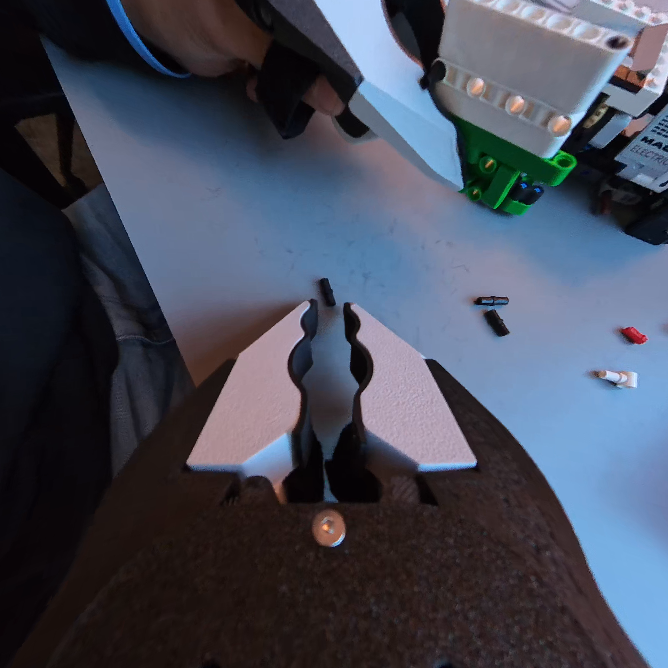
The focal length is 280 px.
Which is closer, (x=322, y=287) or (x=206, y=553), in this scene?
(x=206, y=553)

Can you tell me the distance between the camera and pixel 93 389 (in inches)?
8.45

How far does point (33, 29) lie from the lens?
0.655ft

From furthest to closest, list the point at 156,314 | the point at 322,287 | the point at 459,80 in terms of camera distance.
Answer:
1. the point at 156,314
2. the point at 322,287
3. the point at 459,80

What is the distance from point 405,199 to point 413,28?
75mm

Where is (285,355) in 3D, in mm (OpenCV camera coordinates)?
(-16, 7, 96)

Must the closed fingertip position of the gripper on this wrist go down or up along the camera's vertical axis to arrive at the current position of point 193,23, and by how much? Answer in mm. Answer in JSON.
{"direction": "up", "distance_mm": 127}

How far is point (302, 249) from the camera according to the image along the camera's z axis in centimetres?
16.7

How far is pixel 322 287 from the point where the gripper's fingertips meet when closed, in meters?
0.015

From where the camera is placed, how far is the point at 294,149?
183 mm

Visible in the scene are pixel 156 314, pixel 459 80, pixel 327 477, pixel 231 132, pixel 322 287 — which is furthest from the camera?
pixel 156 314

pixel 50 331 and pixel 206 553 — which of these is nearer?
pixel 206 553

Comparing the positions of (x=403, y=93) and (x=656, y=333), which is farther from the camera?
(x=656, y=333)

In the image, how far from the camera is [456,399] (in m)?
0.080

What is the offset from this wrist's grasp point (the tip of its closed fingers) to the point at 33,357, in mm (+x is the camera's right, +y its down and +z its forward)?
(-186, 30, 22)

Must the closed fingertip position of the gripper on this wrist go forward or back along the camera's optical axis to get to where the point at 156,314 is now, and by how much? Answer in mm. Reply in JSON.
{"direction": "forward", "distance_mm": 118}

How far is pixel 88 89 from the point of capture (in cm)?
18.8

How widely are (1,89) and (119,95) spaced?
15.3 centimetres

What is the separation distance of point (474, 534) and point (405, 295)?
0.128m

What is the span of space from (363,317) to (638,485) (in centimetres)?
16.6

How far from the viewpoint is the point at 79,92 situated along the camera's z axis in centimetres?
18.7

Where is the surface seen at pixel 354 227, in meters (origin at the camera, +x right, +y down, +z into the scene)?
(0.012, -0.065, 0.171)

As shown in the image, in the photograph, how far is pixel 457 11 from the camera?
3.54 inches

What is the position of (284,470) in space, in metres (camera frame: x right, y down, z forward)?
(-0.013, 0.035, 0.072)

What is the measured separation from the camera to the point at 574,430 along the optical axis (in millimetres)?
147

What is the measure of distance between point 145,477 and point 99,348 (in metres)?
0.222

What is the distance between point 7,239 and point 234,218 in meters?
0.141
